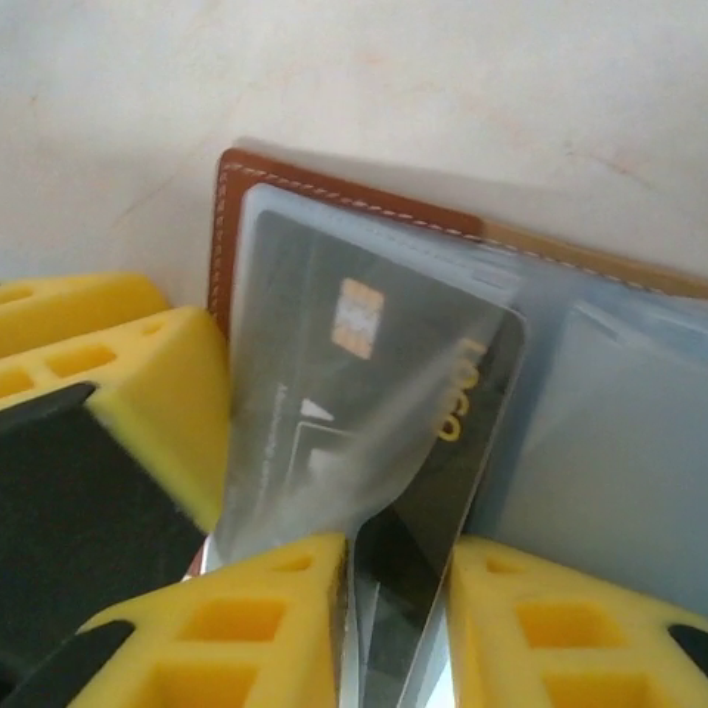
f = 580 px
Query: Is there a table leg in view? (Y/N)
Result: N
Query: Point to a dark credit card, then give the depth in centimetres.
Result: (319, 428), 10 cm
